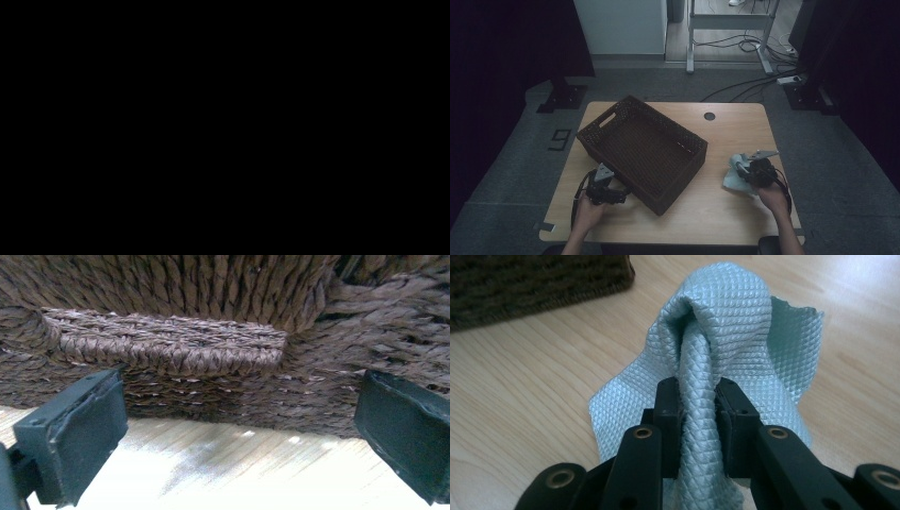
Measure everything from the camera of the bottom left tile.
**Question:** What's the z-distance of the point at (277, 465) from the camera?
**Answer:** ~14 centimeters

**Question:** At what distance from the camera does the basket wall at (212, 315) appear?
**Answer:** ~7 centimeters

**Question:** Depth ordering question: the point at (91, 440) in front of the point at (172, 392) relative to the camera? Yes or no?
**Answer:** Yes

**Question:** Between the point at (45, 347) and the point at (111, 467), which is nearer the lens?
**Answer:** The point at (45, 347)

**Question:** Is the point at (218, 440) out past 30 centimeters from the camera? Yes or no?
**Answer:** No

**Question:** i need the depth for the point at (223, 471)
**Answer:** ~13 centimeters

